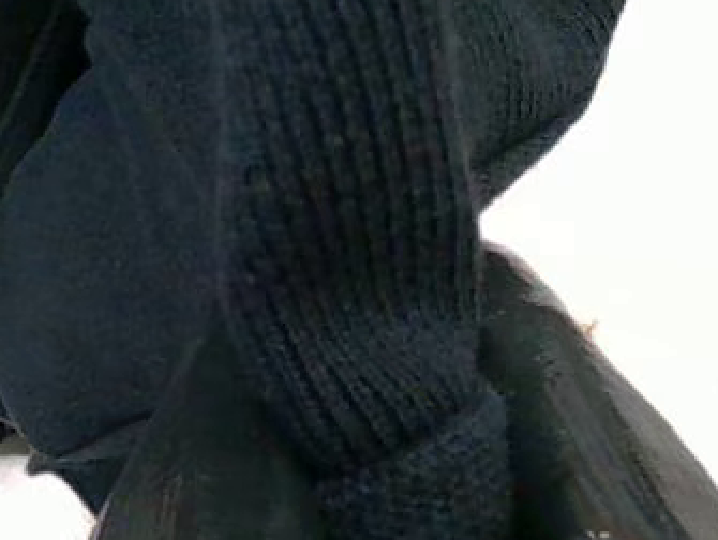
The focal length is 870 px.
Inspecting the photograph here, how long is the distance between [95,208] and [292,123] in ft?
0.22

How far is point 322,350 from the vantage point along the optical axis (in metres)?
0.06

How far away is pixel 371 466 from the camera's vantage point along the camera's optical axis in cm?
6.0

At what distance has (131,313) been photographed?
0.12 metres

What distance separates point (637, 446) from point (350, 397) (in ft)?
0.07

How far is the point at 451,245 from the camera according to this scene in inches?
2.44

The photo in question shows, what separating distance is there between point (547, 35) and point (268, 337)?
4.4 centimetres

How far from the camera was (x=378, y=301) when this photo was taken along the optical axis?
0.06 m

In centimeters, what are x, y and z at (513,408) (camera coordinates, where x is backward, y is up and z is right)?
(-6.6, -1.0, 1.1)

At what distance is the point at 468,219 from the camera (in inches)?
2.44

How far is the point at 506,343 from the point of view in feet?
0.23

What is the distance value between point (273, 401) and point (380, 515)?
0.01m

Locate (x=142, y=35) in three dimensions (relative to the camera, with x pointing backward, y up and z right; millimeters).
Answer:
(-82, 22, -21)

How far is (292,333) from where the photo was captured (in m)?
0.06

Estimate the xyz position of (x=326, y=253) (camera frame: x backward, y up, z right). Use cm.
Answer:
(-6.0, 0.1, -0.2)

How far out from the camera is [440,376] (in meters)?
0.06
